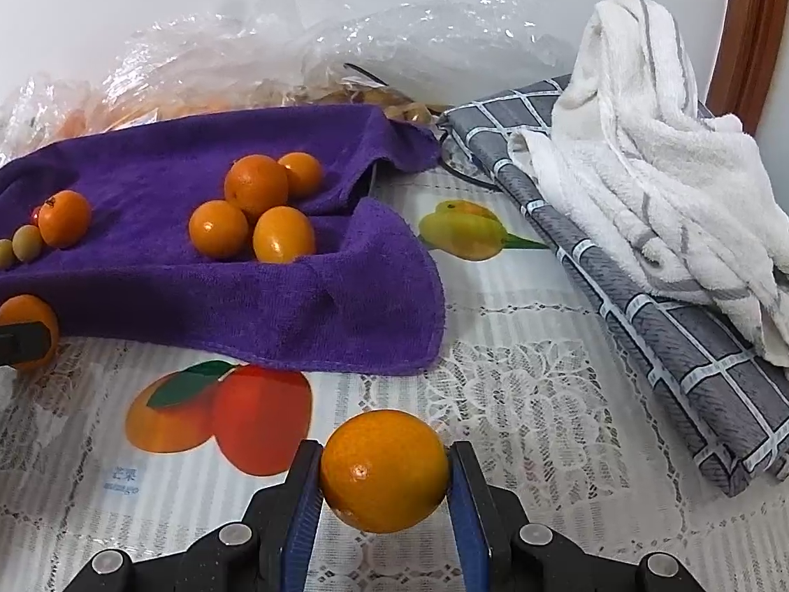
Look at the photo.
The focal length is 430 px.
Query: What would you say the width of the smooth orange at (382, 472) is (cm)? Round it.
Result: Around 3 cm, I'd say.
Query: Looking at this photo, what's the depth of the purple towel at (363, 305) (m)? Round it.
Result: I'd say 0.17 m.
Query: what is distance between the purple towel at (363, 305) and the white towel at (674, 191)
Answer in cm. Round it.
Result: My estimate is 16 cm.
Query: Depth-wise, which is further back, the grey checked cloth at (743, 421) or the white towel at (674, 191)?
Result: It's the white towel.
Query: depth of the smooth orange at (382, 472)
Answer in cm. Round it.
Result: The smooth orange at (382, 472) sits about 10 cm away.
